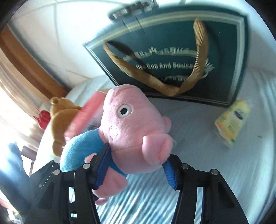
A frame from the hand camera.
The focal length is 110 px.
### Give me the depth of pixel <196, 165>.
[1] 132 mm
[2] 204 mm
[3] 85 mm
1

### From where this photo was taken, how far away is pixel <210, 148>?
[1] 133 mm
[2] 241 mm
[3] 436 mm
1

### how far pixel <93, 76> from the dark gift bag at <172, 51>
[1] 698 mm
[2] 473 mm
2

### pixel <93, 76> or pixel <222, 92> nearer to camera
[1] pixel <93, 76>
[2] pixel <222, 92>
2

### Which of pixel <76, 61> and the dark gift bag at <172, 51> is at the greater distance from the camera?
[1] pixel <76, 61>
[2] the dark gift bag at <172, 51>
1

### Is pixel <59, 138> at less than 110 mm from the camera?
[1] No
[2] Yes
1

